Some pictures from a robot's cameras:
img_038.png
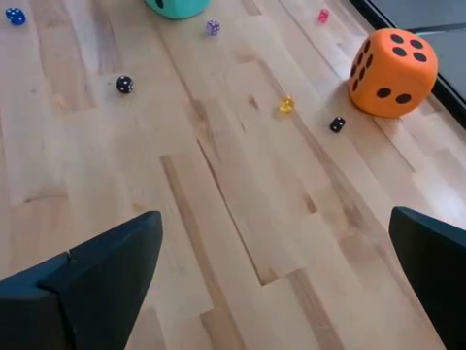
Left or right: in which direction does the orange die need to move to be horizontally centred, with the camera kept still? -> Left
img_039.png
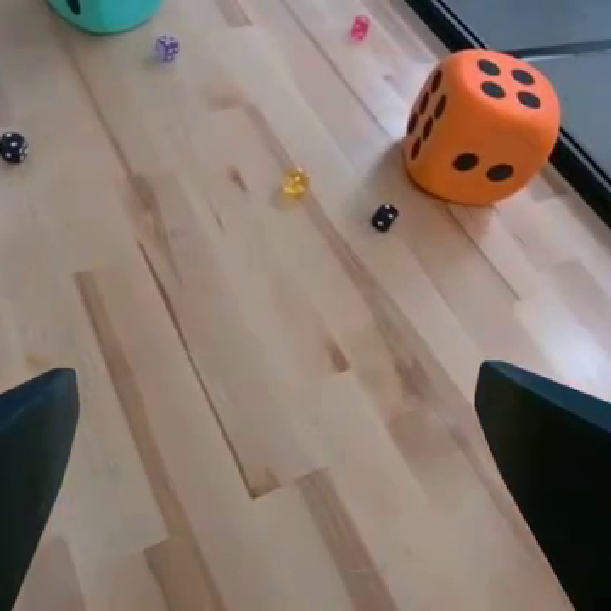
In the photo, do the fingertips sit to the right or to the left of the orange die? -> Left
